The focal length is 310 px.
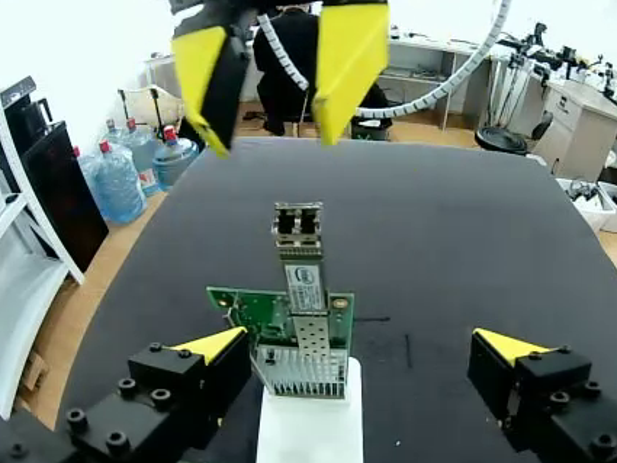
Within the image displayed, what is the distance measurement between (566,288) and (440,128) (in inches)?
98.77

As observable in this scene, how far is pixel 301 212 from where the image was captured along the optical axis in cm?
11.2

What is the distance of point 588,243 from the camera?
1.038 feet

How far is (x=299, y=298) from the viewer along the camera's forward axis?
12.8cm

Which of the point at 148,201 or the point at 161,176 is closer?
the point at 161,176

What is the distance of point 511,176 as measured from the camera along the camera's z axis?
0.453 metres

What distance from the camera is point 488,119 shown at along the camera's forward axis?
6.827 ft

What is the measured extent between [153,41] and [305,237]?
2.955m

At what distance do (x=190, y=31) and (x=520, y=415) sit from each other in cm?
17.8

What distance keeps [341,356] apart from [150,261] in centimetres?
28.9

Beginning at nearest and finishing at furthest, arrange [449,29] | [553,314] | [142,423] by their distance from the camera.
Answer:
[142,423], [553,314], [449,29]

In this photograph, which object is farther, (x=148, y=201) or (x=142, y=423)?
(x=148, y=201)

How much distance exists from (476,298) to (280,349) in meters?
0.228

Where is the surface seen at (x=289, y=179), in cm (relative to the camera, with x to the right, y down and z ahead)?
(-3.0, -7.9, 46.3)

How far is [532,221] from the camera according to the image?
362 millimetres

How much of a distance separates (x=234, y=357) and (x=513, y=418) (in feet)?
0.300

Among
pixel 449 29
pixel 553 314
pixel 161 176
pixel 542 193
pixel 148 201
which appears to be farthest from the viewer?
pixel 449 29

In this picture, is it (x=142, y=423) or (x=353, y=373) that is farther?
(x=353, y=373)

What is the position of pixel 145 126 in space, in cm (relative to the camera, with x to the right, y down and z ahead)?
(-108.3, -65.2, 170.5)

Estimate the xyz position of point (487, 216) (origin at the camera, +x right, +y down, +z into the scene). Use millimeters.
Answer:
(249, -19, 376)

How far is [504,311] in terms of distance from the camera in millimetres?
265

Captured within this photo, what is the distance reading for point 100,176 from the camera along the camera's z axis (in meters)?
1.400

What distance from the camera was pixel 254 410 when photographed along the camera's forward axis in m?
0.218
